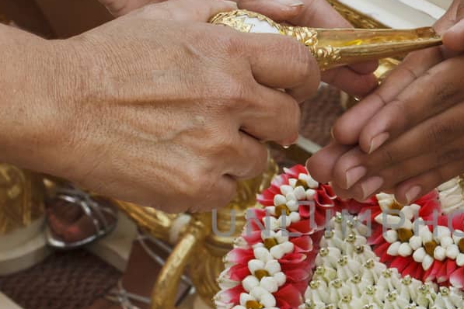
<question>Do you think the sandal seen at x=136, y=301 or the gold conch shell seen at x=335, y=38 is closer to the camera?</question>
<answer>The closer one is the gold conch shell.</answer>
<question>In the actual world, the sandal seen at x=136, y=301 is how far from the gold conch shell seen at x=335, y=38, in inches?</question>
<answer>It's about 28.2 inches.</answer>
